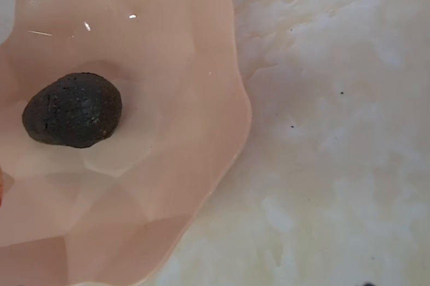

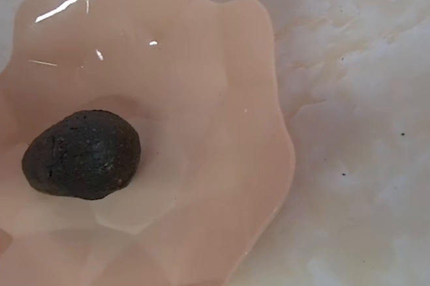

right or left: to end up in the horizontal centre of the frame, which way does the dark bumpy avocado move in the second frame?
right
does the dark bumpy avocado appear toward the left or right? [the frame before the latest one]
left
